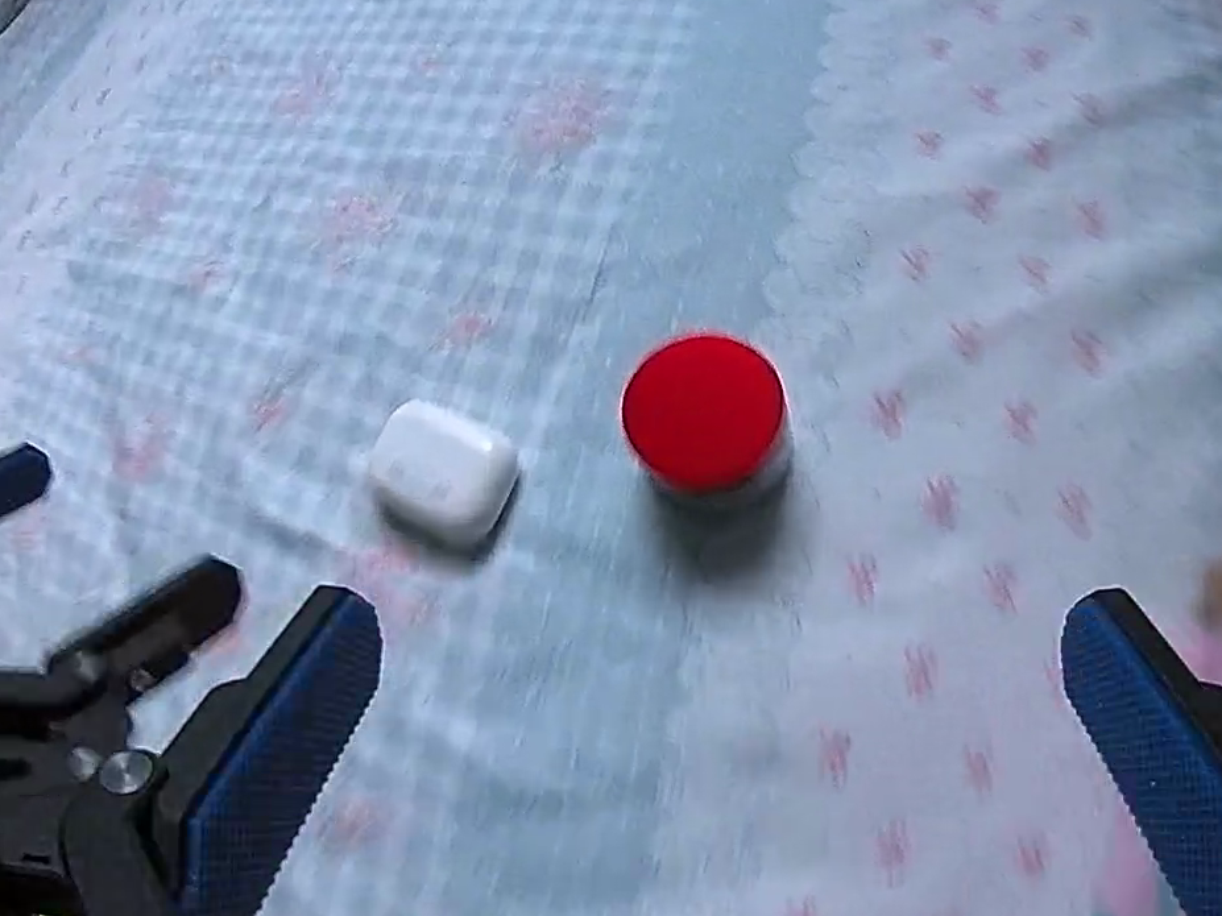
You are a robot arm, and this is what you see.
In reality, the red-lidded jar is 5.4 centimetres wide.
The vector from the red-lidded jar @ (708,427) to the earbud case @ (443,476) has a length of 10.3 centimetres.
